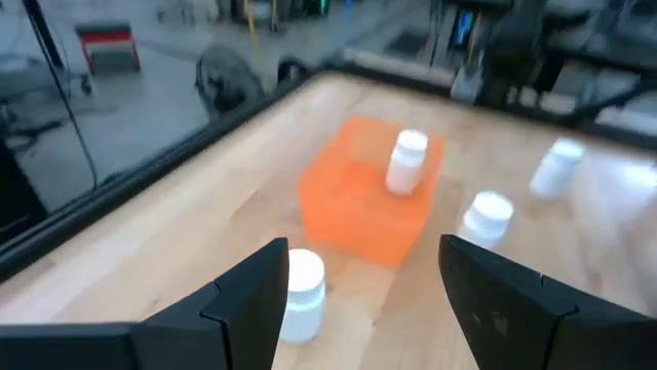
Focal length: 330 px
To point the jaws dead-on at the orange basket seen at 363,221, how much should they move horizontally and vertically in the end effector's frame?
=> It's 0.8 inches to the right and 3.1 inches down in the gripper's frame.
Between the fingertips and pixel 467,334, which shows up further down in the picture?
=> Pixel 467,334 is further down in the picture.
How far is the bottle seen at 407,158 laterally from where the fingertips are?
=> Around 3.0 inches to the right.
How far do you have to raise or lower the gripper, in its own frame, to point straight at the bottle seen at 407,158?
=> The gripper's vertical error to the bottle seen at 407,158, expressed in its own frame, is 1.7 inches down.
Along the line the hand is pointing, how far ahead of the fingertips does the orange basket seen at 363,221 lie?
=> 7.2 inches in the pointing direction.
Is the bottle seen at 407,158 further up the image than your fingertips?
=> Yes.
